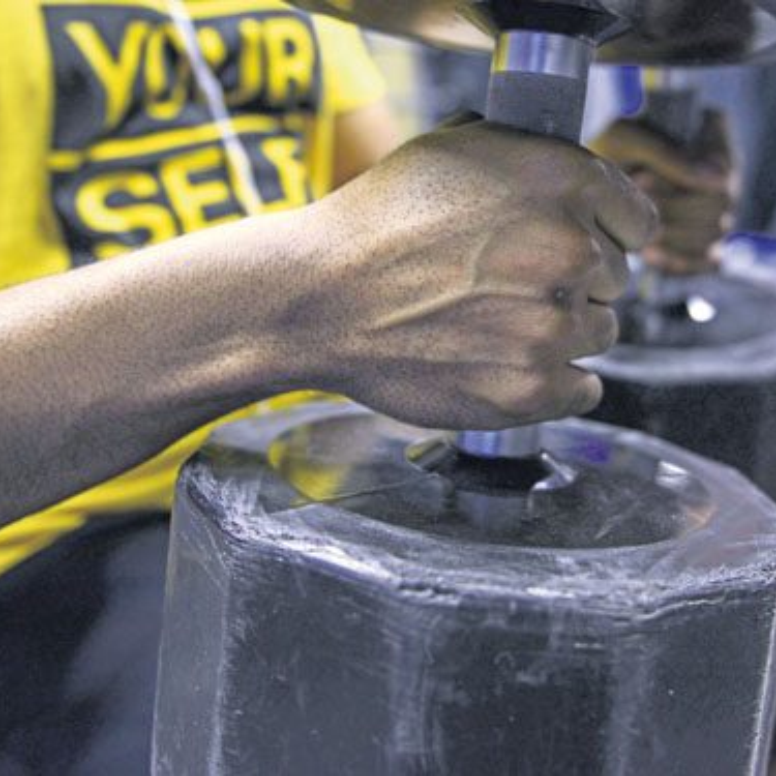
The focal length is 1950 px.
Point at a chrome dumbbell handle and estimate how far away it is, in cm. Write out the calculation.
Pixel: (551, 112)
Edge pixels: (501, 456), (547, 34)
Apparent span = √((547 - 501)² + (456 - 34)²) = 424 px
Real span ≈ 13.0 cm
Distance from the camera = focal length × real span / apparent span = 1950 × 13.0 / 424 = 59.8 cm
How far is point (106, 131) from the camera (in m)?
0.702
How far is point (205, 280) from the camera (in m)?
0.591
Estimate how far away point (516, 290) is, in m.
0.586
